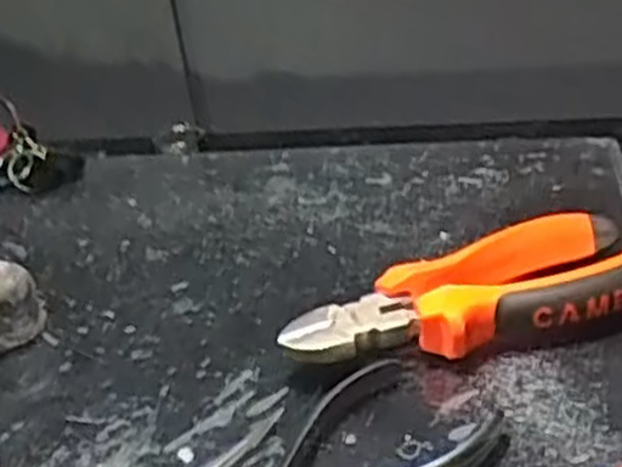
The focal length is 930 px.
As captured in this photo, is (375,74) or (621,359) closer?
(621,359)

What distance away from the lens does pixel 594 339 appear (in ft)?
1.160

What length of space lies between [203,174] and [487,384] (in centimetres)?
25.2

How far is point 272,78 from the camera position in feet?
2.557

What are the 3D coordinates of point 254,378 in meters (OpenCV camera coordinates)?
(-0.022, 0.056, 0.362)

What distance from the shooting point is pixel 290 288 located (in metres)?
0.417

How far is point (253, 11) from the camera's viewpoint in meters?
0.777

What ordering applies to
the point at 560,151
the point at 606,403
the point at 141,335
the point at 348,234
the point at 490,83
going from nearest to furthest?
1. the point at 606,403
2. the point at 141,335
3. the point at 348,234
4. the point at 560,151
5. the point at 490,83

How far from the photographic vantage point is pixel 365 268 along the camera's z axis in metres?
0.425

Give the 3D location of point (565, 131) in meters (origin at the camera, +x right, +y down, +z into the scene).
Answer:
(0.145, -0.058, 0.522)

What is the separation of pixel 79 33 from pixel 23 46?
57 mm

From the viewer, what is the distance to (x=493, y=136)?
52.6 cm

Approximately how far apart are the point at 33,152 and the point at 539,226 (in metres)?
0.304

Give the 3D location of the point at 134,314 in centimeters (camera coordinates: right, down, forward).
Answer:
(-7.7, 3.5, 41.4)

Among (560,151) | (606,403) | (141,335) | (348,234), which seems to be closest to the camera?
(606,403)

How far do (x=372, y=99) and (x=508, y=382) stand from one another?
1.565 ft

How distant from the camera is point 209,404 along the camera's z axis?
35.4 centimetres

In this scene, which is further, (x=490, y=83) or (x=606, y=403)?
(x=490, y=83)

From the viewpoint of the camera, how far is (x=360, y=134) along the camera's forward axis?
559 millimetres

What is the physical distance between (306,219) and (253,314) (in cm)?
8.4

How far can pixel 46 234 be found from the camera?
1.636 feet

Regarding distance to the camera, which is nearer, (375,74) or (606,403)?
(606,403)

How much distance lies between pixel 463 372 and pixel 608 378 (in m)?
0.053
